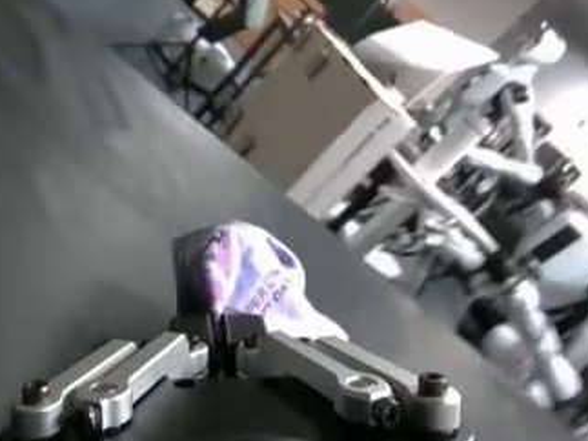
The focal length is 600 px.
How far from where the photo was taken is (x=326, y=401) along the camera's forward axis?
0.573ft

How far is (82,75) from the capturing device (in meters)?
0.41

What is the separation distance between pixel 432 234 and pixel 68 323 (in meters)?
2.18

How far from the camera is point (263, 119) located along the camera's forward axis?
5.560 ft

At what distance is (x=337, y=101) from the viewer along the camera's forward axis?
54.66 inches

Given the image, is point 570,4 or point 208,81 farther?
point 570,4

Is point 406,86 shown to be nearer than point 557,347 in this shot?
No

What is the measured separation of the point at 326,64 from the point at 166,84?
6.370 feet

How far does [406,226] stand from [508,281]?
65.3 cm

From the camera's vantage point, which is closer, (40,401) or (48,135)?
(40,401)

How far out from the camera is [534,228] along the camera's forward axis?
223.1 centimetres

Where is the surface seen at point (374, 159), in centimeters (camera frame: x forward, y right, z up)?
(133.1, 16.7, 13.3)

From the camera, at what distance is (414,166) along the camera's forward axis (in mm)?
1493

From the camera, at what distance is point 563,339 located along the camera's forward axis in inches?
78.41

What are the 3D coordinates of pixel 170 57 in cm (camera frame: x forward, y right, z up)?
(361.2, -77.1, 101.5)

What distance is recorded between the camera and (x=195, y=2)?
567.4cm

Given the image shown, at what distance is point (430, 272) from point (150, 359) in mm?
4184
